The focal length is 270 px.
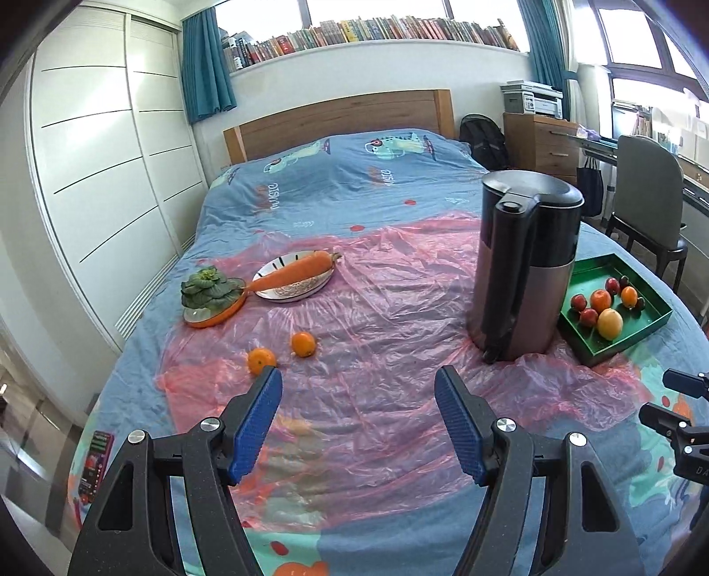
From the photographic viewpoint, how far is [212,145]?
4.978 ft

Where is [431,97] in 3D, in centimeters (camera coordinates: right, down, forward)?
(50.4, -133.7, 138.1)

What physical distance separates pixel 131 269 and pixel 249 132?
3.838 ft

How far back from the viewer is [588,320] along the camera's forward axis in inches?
12.47

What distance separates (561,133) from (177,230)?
8.254 feet

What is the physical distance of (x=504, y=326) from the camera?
254 millimetres

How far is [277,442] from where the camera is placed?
295 millimetres

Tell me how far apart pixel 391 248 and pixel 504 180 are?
37.8 cm

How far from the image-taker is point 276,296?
544mm

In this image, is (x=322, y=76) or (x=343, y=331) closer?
(x=343, y=331)

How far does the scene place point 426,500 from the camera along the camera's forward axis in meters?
0.21

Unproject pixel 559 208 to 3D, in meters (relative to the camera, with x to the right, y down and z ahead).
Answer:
(0.200, -0.090, 0.201)

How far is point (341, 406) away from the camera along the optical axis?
0.33 metres

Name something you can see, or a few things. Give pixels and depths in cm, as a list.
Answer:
- wooden headboard [341,115]: 145.5 cm
- crinkled pink plastic sheet [390,319]: 42.5 cm
- leafy vegetable [208,288]: 52.3 cm
- carrot [292,273]: 55.2 cm

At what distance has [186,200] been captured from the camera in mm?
1383

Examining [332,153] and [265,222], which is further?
[332,153]

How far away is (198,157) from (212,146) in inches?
5.14
